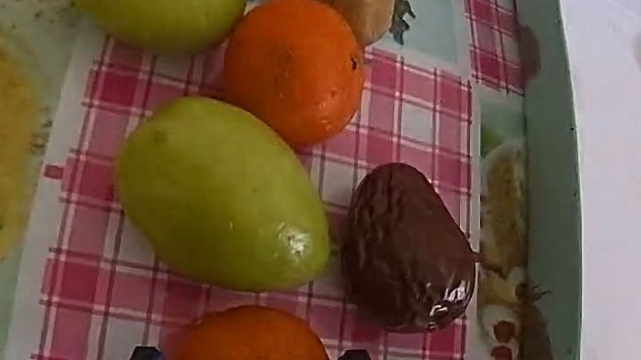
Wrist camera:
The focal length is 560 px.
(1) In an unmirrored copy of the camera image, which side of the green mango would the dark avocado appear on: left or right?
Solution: right
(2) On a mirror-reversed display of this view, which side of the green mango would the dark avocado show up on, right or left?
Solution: left
